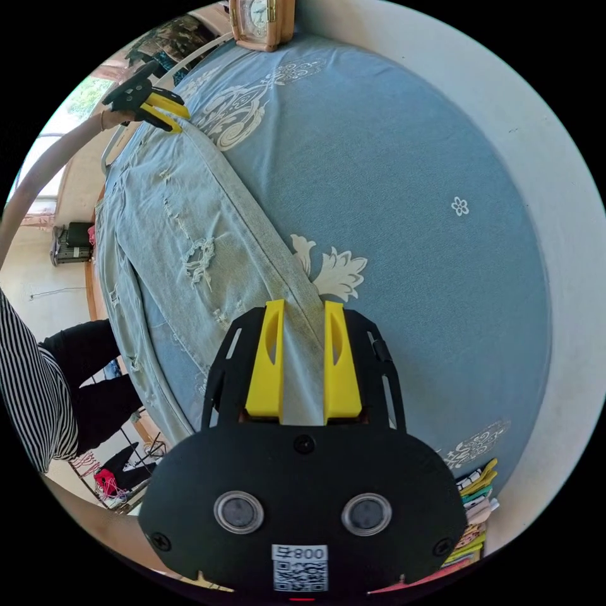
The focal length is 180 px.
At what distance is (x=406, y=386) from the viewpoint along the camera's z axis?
21.3 cm

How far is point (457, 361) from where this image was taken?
18.7cm
